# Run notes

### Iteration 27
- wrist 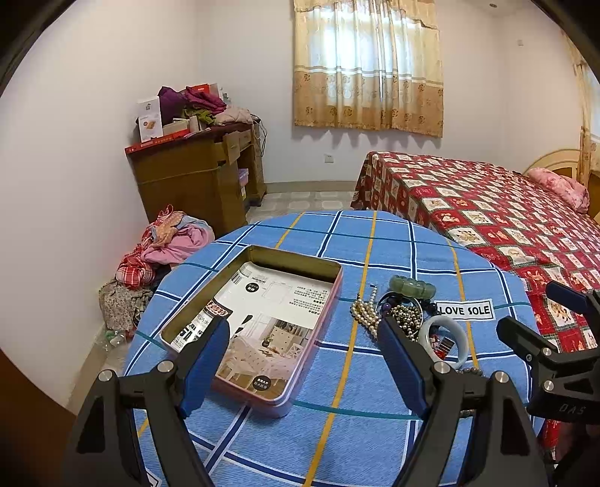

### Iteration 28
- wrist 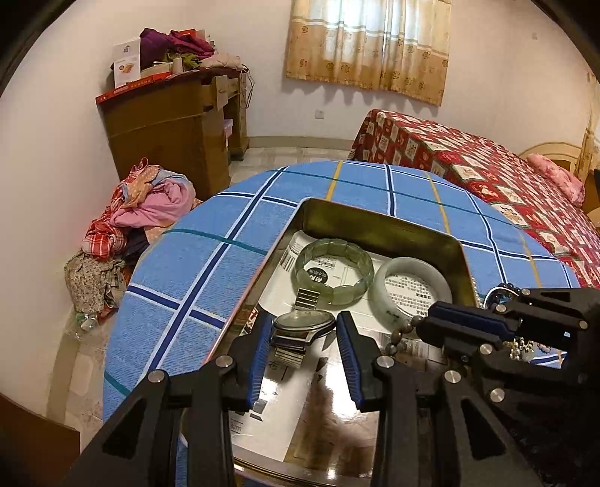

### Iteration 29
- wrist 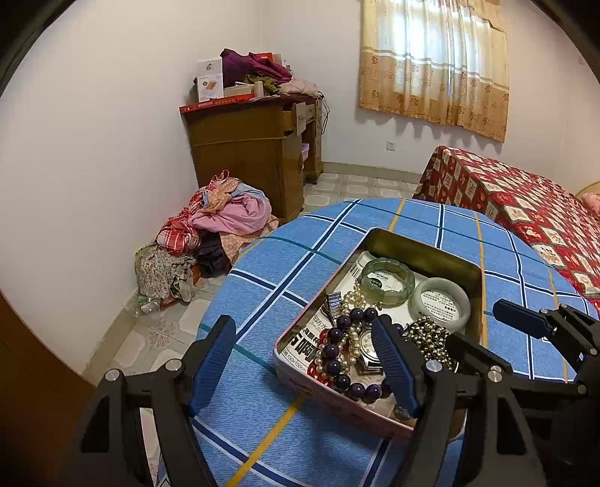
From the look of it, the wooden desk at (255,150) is 107.6 cm from the camera.
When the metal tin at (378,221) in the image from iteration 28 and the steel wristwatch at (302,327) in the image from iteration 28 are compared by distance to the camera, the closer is the steel wristwatch.
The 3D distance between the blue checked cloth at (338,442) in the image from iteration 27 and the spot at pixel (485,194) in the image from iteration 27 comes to 98.3 cm.
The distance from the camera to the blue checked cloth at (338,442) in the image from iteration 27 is 15.5 cm.
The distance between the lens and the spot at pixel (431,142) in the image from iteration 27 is 190.6 cm.
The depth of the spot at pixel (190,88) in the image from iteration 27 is 116.3 cm.
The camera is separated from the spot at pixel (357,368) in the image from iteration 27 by 22.2 cm.
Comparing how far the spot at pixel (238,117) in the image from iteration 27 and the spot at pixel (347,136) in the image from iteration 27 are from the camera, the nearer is the spot at pixel (238,117) in the image from iteration 27.
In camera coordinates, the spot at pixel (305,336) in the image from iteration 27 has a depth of 26.1 cm.
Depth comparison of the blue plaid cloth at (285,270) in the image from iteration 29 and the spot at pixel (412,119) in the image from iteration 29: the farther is the spot at pixel (412,119) in the image from iteration 29.
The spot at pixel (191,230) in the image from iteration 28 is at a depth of 21.2 cm.
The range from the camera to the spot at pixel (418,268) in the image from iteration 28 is 19.3 cm.
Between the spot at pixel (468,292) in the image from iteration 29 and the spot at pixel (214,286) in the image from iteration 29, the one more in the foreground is the spot at pixel (468,292) in the image from iteration 29.
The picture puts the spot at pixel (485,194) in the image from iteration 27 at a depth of 69.3 cm.
